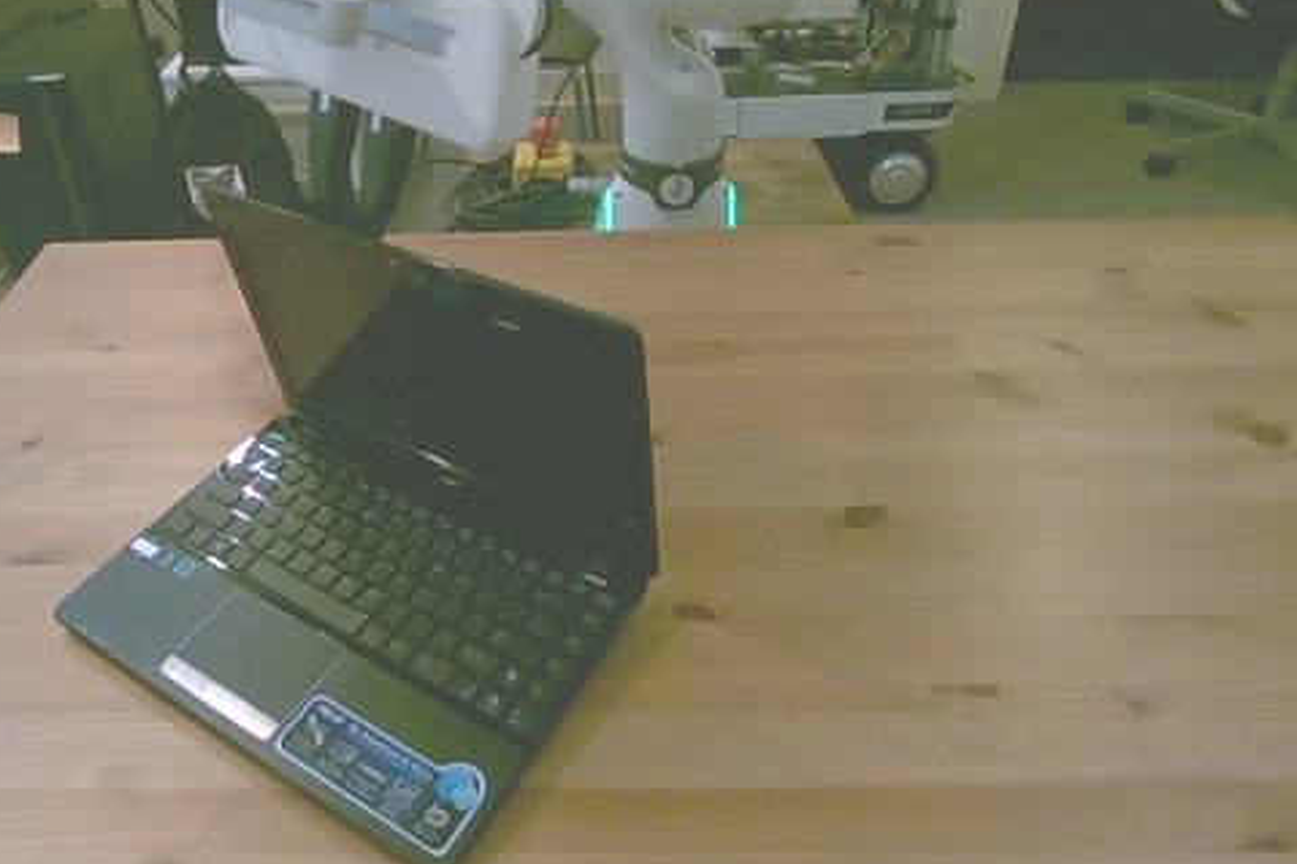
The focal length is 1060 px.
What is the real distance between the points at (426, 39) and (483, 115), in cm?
5.0
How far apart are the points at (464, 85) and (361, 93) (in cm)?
6.8
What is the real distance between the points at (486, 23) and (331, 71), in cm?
10.5
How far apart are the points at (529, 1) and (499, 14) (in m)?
0.02
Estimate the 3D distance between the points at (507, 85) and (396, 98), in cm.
6.5
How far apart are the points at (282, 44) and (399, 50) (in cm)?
8.3
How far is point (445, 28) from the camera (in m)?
0.50
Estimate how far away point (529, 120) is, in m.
0.52
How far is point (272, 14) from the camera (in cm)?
56.6
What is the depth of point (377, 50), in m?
0.53
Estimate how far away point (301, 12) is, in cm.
55.3
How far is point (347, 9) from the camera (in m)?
0.54
